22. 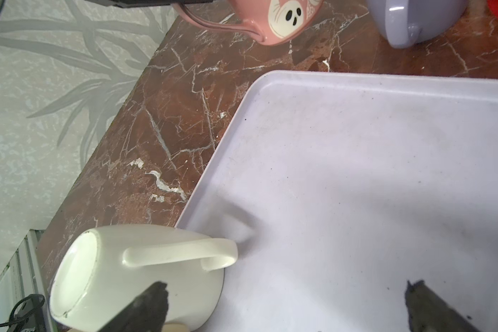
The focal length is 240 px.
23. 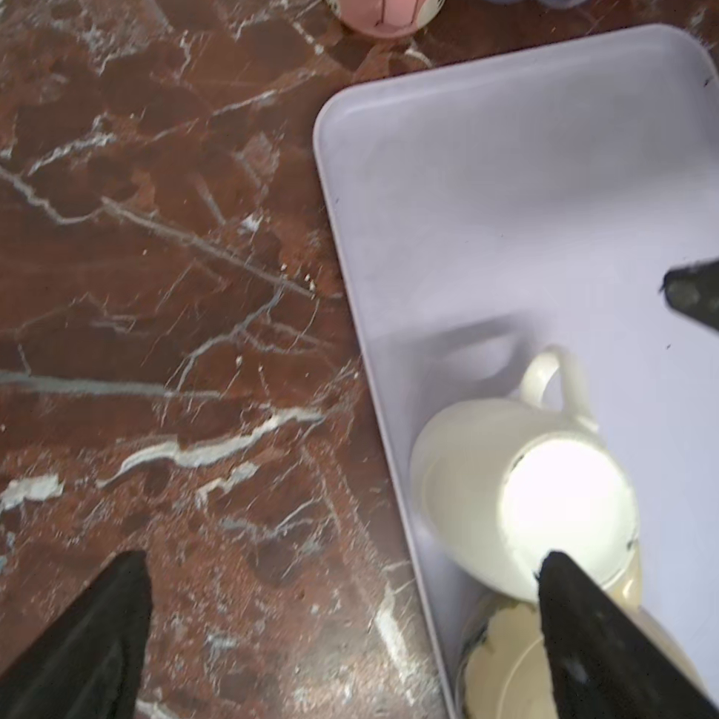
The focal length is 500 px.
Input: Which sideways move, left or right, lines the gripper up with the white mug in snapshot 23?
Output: Right.
